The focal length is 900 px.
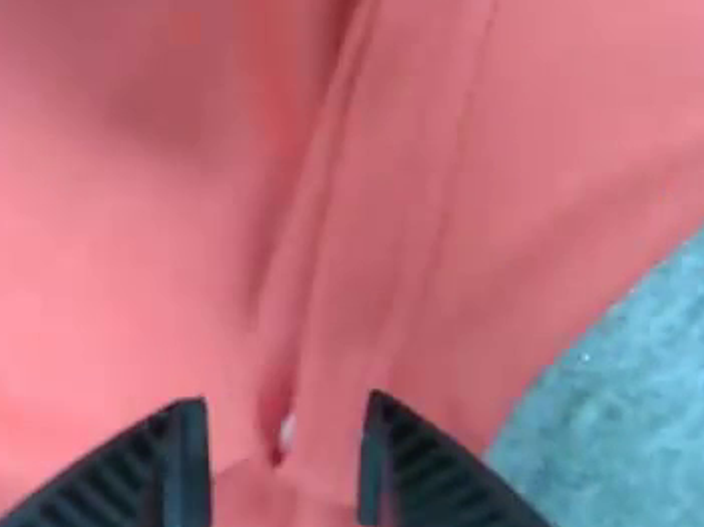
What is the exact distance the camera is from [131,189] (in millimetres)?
166

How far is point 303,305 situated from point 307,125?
3.5 cm

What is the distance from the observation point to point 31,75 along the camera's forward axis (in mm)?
159

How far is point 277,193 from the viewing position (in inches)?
6.57

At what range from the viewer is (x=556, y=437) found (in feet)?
0.60

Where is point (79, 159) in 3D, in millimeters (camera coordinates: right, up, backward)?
(-50, 19, -164)

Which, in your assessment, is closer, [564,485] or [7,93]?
[7,93]

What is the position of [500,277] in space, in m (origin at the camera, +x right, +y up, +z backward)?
(0.028, -0.003, -0.174)

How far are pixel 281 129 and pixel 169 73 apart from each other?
0.074 ft

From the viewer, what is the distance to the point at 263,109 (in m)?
0.16

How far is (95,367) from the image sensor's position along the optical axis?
176 millimetres

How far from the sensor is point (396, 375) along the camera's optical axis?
0.587 feet

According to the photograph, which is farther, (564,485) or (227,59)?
(564,485)

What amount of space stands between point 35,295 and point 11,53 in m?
0.05

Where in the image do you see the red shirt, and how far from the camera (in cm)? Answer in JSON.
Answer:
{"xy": [223, 149], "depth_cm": 16.4}

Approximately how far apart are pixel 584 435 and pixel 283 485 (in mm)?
61

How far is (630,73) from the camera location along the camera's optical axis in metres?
0.16
